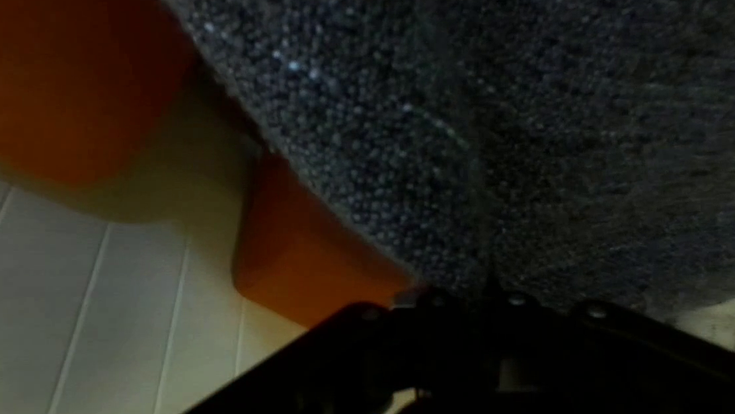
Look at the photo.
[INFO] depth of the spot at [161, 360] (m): 0.422
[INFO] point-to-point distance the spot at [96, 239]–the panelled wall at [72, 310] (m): 0.065
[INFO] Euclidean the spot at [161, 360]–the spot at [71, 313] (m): 0.087
